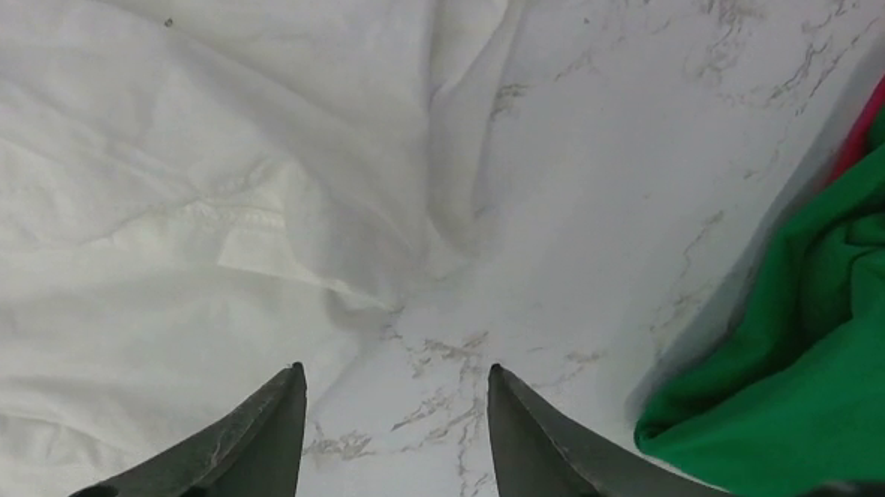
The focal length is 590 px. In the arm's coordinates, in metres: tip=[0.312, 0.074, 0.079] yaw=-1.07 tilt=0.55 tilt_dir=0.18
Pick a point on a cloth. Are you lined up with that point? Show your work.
Cloth: at (198, 145)
Where the gripper would land: (364, 305)
Error right in the image ≈ -0.049 m
Error up in the image ≈ 0.055 m
Image right, in the arm's axes = (cos(yaw), sin(yaw)) = (cos(-1.07), sin(-1.07)) = (0.480, -0.877)
Image up, in the arm's axes = (-sin(yaw), cos(yaw)) = (0.877, 0.480)
Move = error right × image right + error up × image up = -0.049 × (0.480, -0.877) + 0.055 × (0.877, 0.480) = (0.025, 0.069) m
Goal = tip + move = (0.312, 0.074) + (0.025, 0.069) = (0.337, 0.143) m
Length of the move = √(0.025² + 0.069²) = 0.073 m
Lined up (within 0.02 m)? 0.073 ≥ 0.02, so no
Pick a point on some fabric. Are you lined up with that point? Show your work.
Fabric: at (776, 415)
Where the gripper would land: (364, 305)
Error right in the image ≈ 0.145 m
Error up in the image ≈ -0.042 m
Image right, in the arm's axes = (cos(yaw), sin(yaw)) = (cos(-1.07), sin(-1.07)) = (0.480, -0.877)
Image up, in the arm's axes = (-sin(yaw), cos(yaw)) = (0.877, 0.480)
Move = error right × image right + error up × image up = 0.145 × (0.480, -0.877) + (-0.042) × (0.877, 0.480) = (0.033, -0.147) m
Goal = tip + move = (0.312, 0.074) + (0.033, -0.147) = (0.345, -0.073) m
Length of the move = √(0.033² + (-0.147)²) = 0.151 m
Lined up (within 0.02 m)? 0.151 ≥ 0.02, so no
